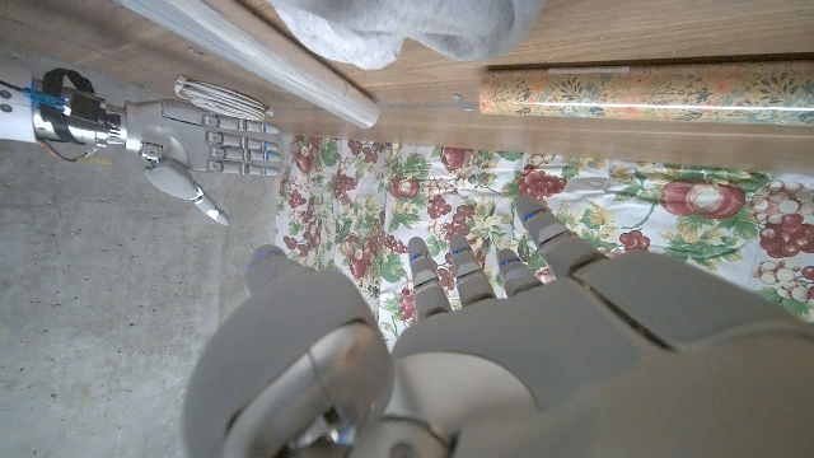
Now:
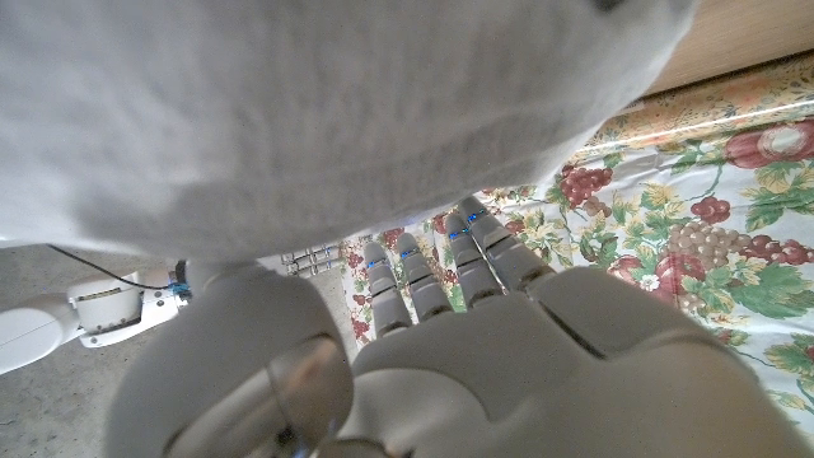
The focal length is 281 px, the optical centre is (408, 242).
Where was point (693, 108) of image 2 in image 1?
[673, 83]
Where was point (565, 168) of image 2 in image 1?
[527, 166]
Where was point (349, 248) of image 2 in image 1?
[293, 185]
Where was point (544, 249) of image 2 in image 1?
[486, 240]
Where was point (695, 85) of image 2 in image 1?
[681, 61]
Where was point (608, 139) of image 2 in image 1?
[587, 97]
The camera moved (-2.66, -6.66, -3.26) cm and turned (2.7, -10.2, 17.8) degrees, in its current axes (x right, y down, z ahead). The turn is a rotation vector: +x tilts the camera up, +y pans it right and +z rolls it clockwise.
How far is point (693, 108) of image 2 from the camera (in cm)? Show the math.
Match in image 1: (673, 83)
Lens distortion: small, but non-square pixels can throw off triangulation
Depth ≈ 21.1 cm
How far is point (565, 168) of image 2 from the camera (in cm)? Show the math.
Match in image 1: (527, 166)
Lens distortion: small
With the camera's turn undone = (527, 166) rotated by (-2.7, 10.2, -17.8) degrees = (558, 131)
Shift in y = 131 − 168 = -37 px
Pixels from centre = 131 − 242 = -111 px
Depth = (focal length × move down − pixels from centre × move ahead) / shift = (281 × (-6.66) − (-111) × (-3.26)) / (-37) = (-1871.46 − 361.86) / (-37) = -2233.32 / (-37) = 60.4 cm
